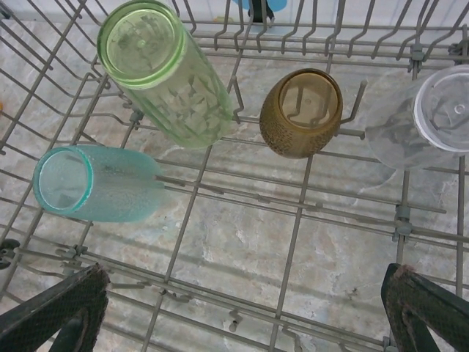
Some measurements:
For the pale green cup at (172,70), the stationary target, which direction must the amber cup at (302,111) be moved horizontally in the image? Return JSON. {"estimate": "left"}
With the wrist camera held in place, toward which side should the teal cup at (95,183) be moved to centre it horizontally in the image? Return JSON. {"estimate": "right"}
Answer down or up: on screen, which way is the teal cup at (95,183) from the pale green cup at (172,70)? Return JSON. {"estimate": "down"}
